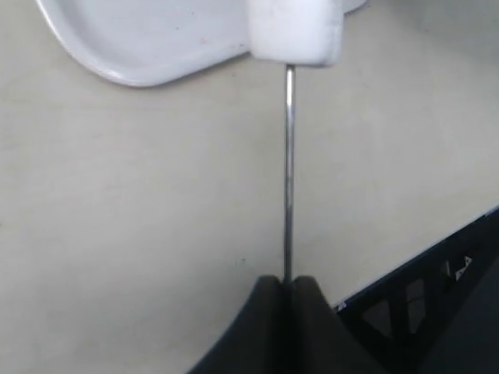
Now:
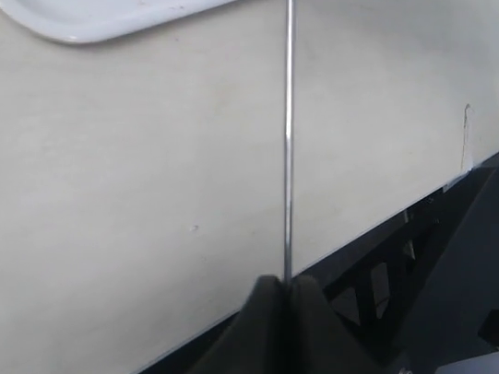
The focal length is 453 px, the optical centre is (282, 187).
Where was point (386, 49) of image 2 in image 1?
[440, 71]
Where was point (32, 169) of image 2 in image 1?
[95, 210]
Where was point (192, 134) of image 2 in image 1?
[243, 168]
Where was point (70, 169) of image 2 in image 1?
[129, 208]
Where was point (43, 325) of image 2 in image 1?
[99, 358]
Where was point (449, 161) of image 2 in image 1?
[497, 185]
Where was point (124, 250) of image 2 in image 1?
[174, 284]
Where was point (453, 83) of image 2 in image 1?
out of view
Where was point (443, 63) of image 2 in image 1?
[497, 82]
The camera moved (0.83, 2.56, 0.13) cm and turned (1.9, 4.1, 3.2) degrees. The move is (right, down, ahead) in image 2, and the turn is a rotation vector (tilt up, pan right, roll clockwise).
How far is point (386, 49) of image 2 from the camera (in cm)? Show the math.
In image 1: (440, 71)
Lens distortion: small
Without the rotation = (440, 71) rotated by (-1.9, -4.1, -3.2) degrees = (397, 82)
Shift in y = 82 − 49 = 33 px
Pixels from centre = 82 − 187 = -105 px
Depth = (focal length × move down − pixels from centre × move ahead) ÷ shift = (453 × 2.56 − (-105) × 0.13) ÷ 33 = (1159.68 − (-13.65)) ÷ 33 = 1173.33 ÷ 33 = 35.6 cm
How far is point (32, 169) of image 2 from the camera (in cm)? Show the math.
In image 1: (95, 210)
Lens distortion: small
Without the rotation = (95, 210) rotated by (-1.9, -4.1, -3.2) degrees = (57, 238)
Shift in y = 238 − 169 = 69 px
Pixels from centre = 238 − 187 = 51 px
Depth = (focal length × move down − pixels from centre × move ahead) ÷ shift = (453 × 2.56 − 51 × 0.13) ÷ 69 = (1159.68 − 6.63) ÷ 69 = 1153.05 ÷ 69 = 16.7 cm
